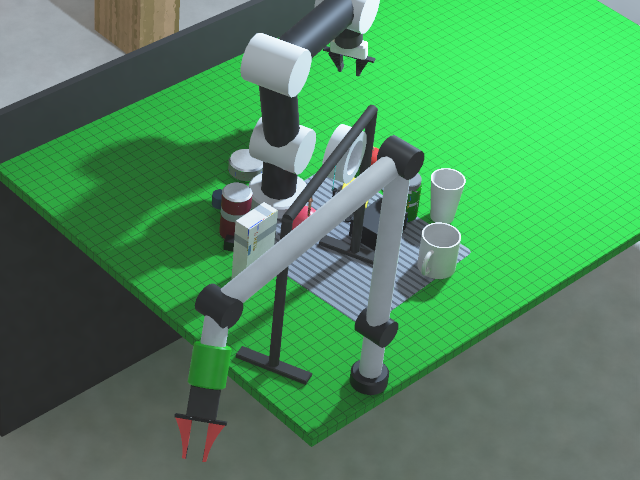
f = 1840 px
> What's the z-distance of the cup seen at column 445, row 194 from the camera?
4.08 meters from the camera.
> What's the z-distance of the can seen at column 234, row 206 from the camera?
3.97 meters from the camera.
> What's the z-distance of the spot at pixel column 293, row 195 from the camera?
4.13 meters from the camera.
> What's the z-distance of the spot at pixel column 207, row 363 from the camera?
3.28 meters from the camera.
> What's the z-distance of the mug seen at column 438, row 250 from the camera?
3.96 meters from the camera.
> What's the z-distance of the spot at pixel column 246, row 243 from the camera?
3.85 meters from the camera.
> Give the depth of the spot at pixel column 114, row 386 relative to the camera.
About 4.92 meters from the camera.
